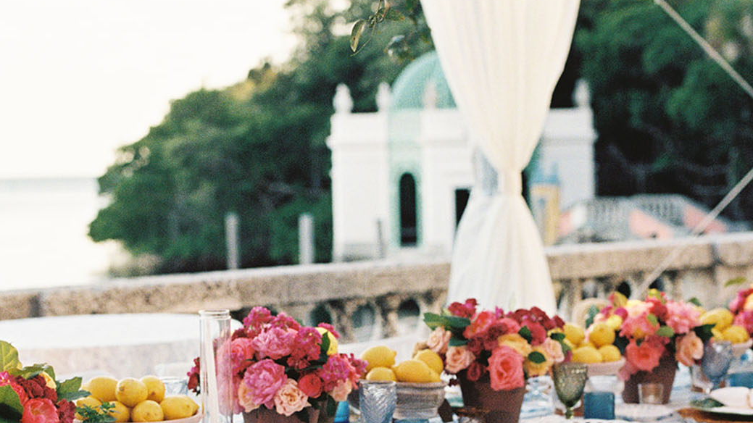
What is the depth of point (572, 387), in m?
2.988
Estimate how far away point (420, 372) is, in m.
2.951
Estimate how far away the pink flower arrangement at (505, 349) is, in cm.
298.4
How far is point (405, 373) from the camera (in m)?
2.949
